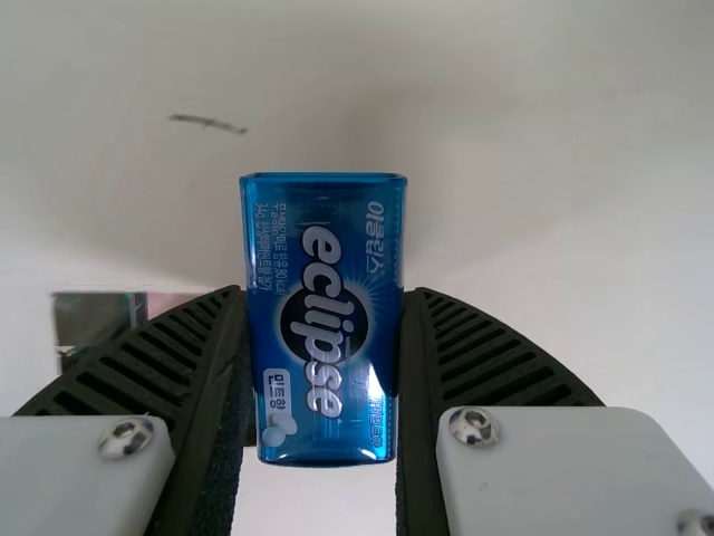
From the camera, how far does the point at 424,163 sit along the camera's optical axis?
0.458 feet

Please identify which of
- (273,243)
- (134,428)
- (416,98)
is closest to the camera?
(134,428)

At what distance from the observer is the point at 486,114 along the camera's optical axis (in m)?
0.138

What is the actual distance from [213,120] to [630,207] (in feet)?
0.468

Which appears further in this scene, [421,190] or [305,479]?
[305,479]

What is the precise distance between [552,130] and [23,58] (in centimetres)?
15.8

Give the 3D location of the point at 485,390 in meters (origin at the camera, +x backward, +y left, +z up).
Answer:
(-0.082, -0.024, -0.025)

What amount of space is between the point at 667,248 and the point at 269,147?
145mm

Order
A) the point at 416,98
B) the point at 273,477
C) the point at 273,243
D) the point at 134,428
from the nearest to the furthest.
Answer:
the point at 134,428, the point at 273,243, the point at 416,98, the point at 273,477

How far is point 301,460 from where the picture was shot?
0.376 feet

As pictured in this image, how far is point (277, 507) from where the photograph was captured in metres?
0.165

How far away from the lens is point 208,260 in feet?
0.456

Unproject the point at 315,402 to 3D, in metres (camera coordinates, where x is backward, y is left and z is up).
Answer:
(-0.112, 0.011, -0.036)

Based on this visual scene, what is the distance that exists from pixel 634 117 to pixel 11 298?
20.9 centimetres

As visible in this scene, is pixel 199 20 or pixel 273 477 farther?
pixel 273 477

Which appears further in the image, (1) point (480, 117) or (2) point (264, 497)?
(2) point (264, 497)

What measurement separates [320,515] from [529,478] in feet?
0.442

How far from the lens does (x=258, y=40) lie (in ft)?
0.411

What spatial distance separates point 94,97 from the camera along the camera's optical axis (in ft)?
0.406

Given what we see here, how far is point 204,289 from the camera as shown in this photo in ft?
0.463

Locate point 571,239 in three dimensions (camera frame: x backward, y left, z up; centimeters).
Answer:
(-15.2, -7.5, 0.8)

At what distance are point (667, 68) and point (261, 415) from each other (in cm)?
16.6

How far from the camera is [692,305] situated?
0.165m
